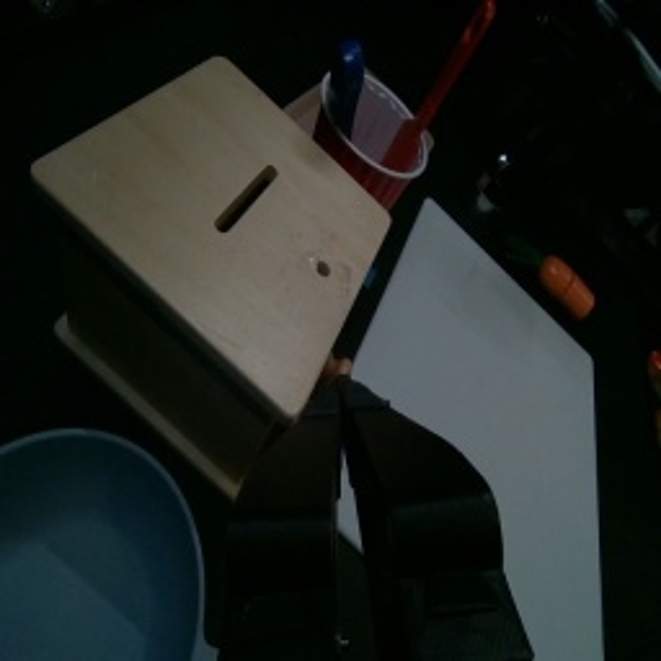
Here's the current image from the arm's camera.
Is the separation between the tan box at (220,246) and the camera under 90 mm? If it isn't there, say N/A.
no
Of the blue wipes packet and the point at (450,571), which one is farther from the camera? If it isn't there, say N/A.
N/A
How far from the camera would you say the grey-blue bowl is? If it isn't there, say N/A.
About 200 mm.
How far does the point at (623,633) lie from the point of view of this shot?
Close to 345 mm.
